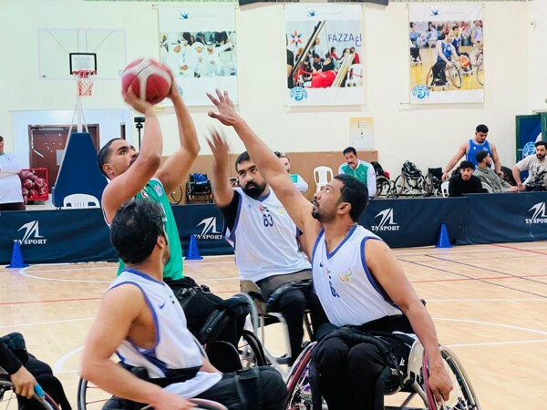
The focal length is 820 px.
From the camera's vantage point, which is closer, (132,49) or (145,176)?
(145,176)

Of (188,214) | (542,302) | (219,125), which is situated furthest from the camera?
(219,125)

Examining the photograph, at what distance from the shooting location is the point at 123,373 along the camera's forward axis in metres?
2.65

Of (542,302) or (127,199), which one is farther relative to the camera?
(542,302)

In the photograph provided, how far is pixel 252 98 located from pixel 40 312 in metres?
12.9

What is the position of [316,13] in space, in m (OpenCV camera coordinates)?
(1.08, -4.79, 20.44)

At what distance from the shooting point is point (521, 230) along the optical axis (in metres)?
13.3

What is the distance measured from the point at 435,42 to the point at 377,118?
2.47m

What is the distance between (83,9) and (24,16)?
1.38 m

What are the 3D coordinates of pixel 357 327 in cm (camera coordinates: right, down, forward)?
(39, 57, 379)

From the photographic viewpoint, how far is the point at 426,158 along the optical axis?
21.2m

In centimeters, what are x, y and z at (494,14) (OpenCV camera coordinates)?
(575, -497, 2130)

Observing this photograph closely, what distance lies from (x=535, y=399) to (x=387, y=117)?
1655cm

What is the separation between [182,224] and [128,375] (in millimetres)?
9363

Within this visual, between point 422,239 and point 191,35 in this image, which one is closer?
point 422,239

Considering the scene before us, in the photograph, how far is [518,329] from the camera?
6.89 m

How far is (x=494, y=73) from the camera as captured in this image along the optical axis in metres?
21.4

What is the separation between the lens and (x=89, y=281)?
10.3 metres

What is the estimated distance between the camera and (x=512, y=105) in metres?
21.5

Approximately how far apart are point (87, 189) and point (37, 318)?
236 inches

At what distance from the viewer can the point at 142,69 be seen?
13.3 ft

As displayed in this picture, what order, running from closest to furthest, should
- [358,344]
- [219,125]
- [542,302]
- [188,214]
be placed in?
1. [358,344]
2. [542,302]
3. [188,214]
4. [219,125]

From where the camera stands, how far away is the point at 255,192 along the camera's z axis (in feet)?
17.1
